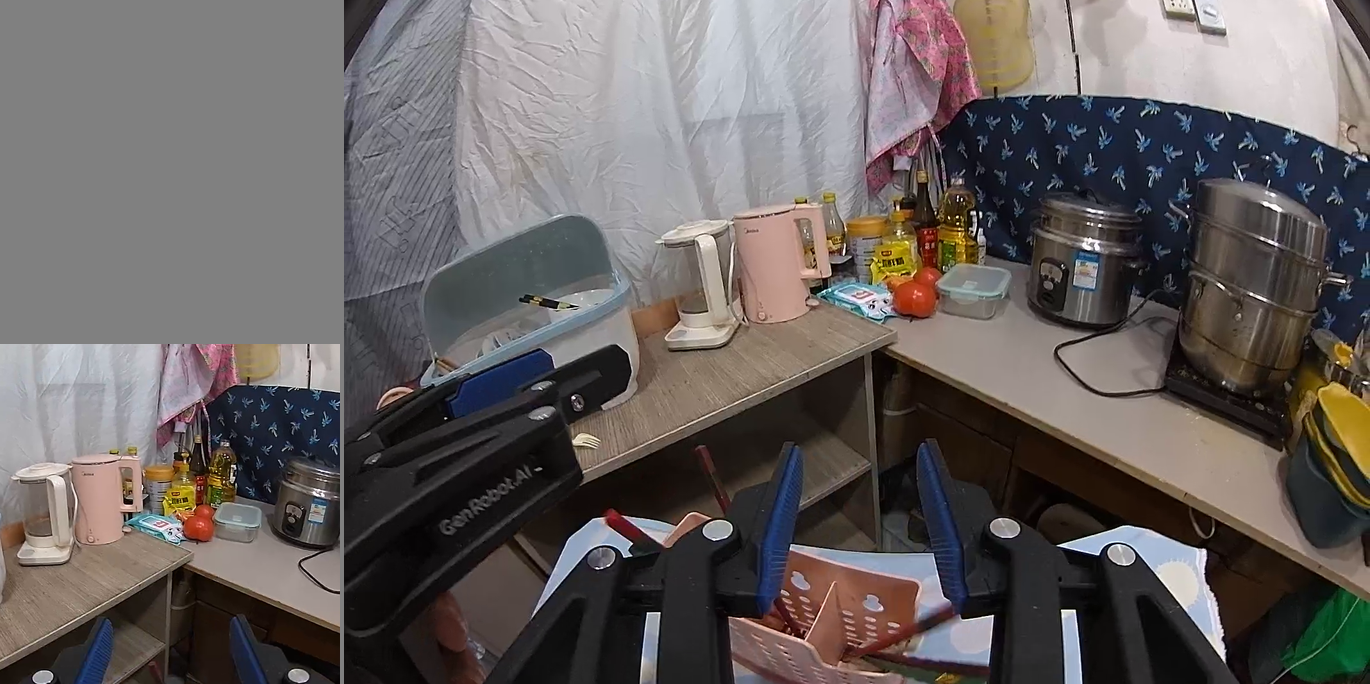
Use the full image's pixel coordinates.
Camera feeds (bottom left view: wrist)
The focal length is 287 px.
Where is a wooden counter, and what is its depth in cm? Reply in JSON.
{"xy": [58, 598], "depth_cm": 55.1}
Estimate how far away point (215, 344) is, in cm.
93.5
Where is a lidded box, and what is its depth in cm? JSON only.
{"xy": [237, 523], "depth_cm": 84.5}
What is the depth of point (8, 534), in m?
0.718
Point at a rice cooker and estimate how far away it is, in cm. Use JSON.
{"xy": [311, 510], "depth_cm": 77.6}
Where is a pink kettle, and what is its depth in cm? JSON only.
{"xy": [100, 501], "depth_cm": 72.5}
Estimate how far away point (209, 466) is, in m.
1.002
